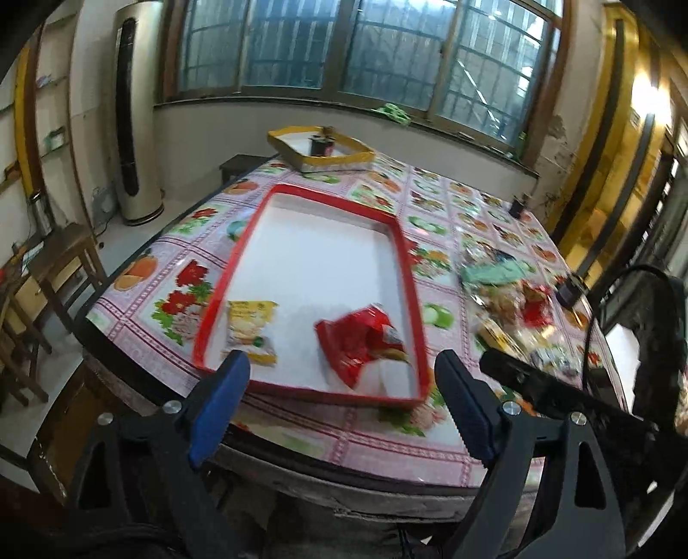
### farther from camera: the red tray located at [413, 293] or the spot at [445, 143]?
The spot at [445, 143]

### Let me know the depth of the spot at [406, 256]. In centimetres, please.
Approximately 35.1 centimetres

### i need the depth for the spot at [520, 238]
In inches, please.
Approximately 23.8 inches

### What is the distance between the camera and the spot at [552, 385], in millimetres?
Approximately 88 millimetres

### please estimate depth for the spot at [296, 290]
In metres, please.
Approximately 0.289 metres

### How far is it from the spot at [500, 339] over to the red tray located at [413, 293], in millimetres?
Approximately 140 millimetres

